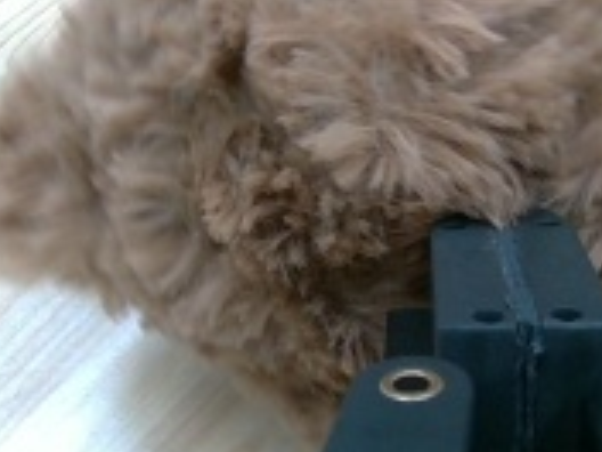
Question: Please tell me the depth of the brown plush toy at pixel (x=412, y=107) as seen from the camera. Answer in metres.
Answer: 0.104 metres

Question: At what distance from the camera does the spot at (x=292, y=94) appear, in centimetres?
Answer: 10.7 centimetres

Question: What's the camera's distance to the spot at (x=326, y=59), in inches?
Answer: 4.2 inches

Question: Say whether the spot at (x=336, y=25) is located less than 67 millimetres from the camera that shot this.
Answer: nope

